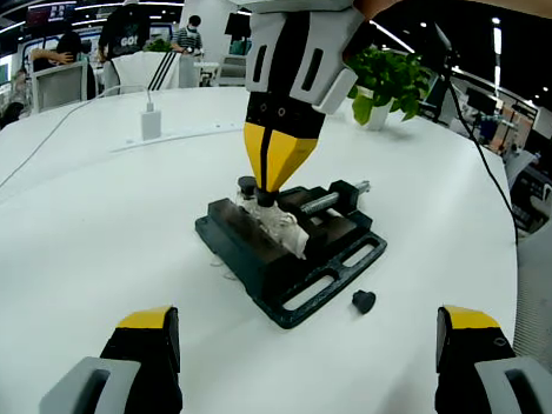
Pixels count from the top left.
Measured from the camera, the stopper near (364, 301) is 17.3 centimeters away.
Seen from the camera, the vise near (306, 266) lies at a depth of 19.1 centimeters.
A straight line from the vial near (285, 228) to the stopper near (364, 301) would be 8.3 centimeters long.
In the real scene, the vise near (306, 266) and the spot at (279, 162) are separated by 8.5 centimeters, point to point.
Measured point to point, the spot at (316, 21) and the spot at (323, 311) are 19.8 centimeters apart.
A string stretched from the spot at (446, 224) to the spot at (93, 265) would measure 44.2 centimeters.
